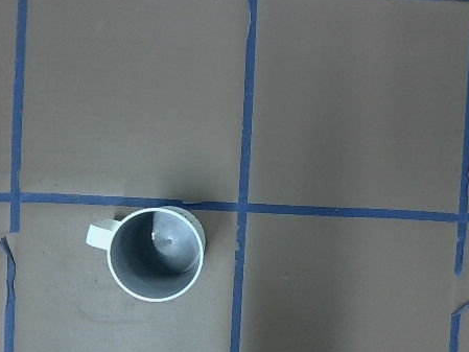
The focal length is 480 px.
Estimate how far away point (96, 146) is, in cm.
51.3
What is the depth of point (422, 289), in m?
0.53
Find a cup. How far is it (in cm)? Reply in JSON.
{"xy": [154, 248], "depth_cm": 52.0}
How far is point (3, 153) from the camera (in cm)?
50.9
